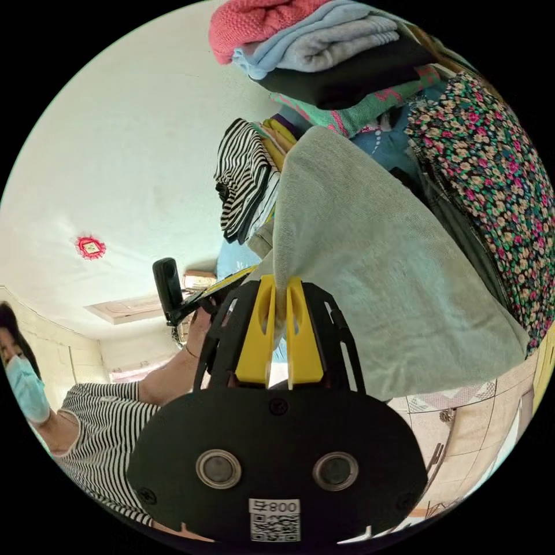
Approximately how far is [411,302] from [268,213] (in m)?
0.409

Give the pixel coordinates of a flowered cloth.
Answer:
(491,191)

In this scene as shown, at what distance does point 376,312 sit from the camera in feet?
0.702

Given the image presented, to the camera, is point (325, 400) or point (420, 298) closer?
point (325, 400)

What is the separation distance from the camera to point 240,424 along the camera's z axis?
39 mm

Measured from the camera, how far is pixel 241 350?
0.068 metres

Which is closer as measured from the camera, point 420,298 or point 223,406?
point 223,406

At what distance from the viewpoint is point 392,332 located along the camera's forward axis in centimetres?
20.7

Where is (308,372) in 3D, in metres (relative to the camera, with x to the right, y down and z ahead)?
(0.013, 0.038, 0.061)

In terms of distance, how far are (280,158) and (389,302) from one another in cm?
39.7

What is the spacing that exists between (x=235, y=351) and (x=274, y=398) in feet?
0.093

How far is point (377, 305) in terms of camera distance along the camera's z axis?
0.209m

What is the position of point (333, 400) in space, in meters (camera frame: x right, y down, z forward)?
(0.020, 0.041, 0.046)

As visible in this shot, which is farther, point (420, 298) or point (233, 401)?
point (420, 298)

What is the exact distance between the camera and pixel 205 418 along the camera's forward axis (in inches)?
1.54

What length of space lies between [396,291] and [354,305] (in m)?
0.066

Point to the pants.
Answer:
(376, 260)

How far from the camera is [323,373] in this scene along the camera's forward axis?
0.061 meters

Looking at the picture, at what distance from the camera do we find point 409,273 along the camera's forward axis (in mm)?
172
